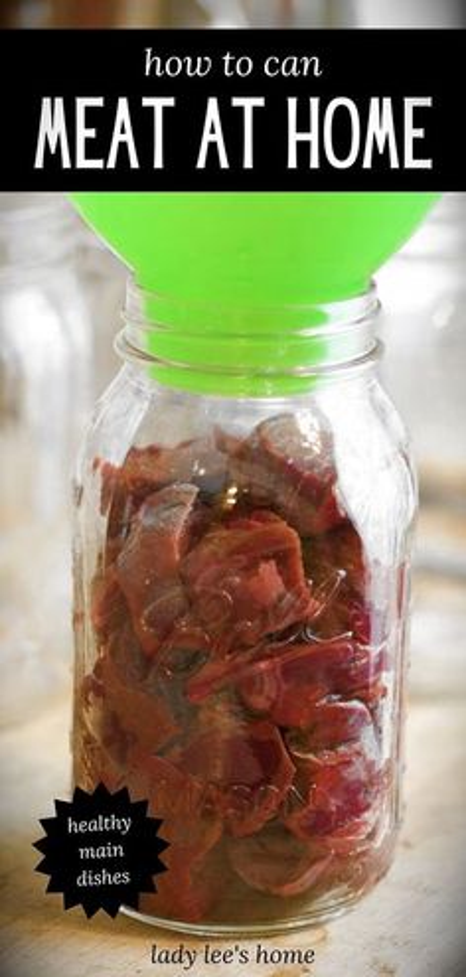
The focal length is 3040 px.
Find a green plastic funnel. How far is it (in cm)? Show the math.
Pixel: (247, 265)
Endpoints: (137, 277), (409, 233)
Span in pixels = sqrt((409 - 137)**2 + (277 - 233)**2) = 276 px
Physical span ~ 7.4 cm
Depth = focal length * physical span / span in pixels = 3040 * 7.4 / 276 = 81.5 cm
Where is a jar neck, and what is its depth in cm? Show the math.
Pixel: (247, 342)
Endpoints: (117, 340), (376, 344)
Span in pixels = sqrt((376 - 117)**2 + (344 - 340)**2) = 259 px
Physical span ~ 7.1 cm
Depth = focal length * physical span / span in pixels = 3040 * 7.1 / 259 = 83.3 cm
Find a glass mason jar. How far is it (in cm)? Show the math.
Pixel: (245, 604)
Endpoints: (239, 308), (257, 930)
Span in pixels = sqrt((257 - 239)**2 + (930 - 308)**2) = 622 px
Physical span ~ 17.2 cm
Depth = focal length * physical span / span in pixels = 3040 * 17.2 / 622 = 84.1 cm
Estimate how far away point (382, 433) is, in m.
0.870
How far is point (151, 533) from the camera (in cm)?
83.2
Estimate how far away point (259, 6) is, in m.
0.805
